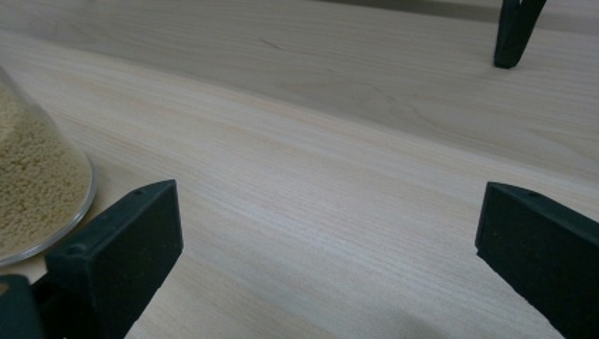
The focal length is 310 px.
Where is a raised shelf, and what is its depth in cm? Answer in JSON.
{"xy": [516, 31], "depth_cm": 26.0}
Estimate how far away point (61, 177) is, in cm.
17.5
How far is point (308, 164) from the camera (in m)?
0.216
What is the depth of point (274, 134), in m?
0.239
